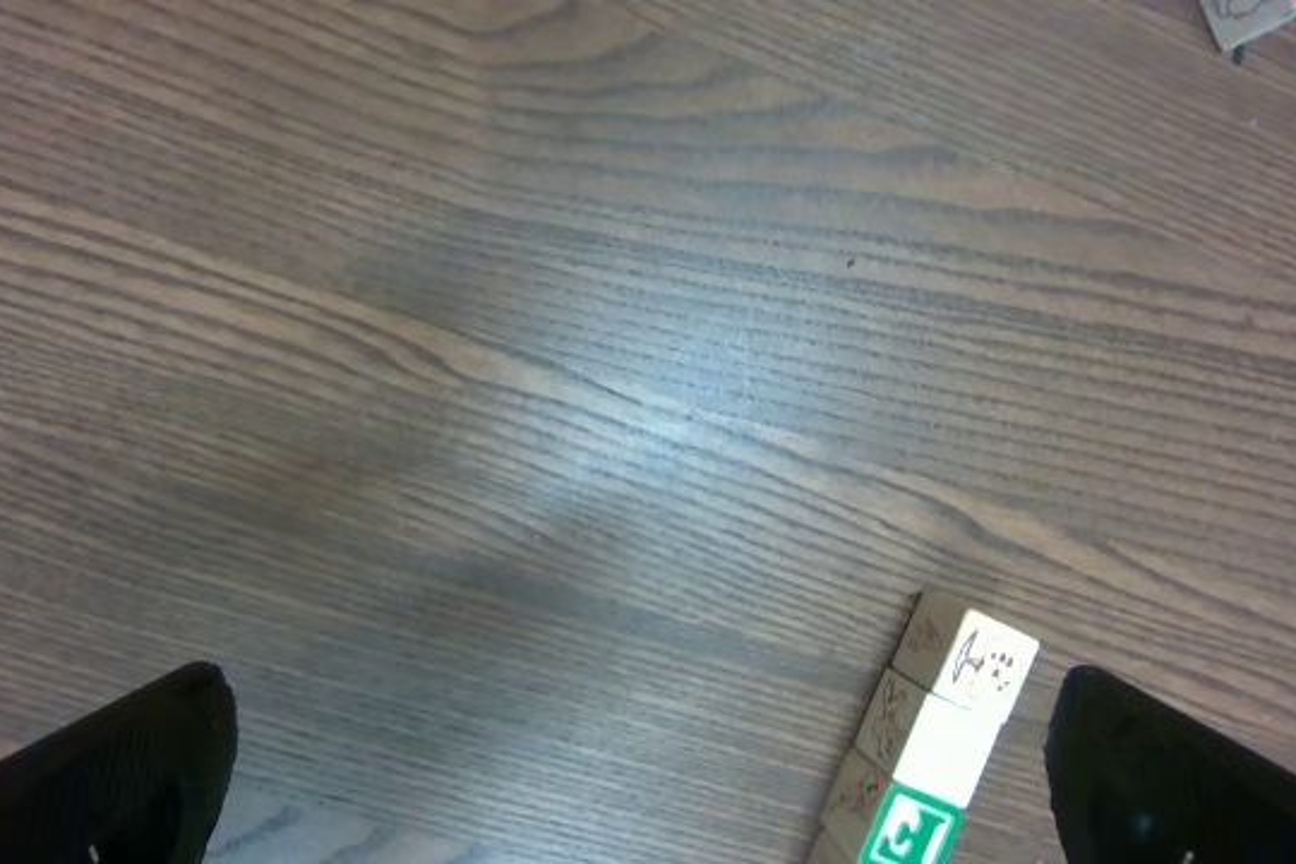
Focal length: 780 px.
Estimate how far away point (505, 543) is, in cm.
26.0
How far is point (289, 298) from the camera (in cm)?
24.9
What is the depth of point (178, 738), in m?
0.08
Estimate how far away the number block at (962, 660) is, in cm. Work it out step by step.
Actual size ≈ 3.0 cm
Edges: (945, 696), (986, 614)
Size in pixels = √((986 - 945)² + (696 - 614)²) = 92 px
Distance = focal length × actual size / size in pixels = 780 × 3.0 / 92 = 25.4 cm
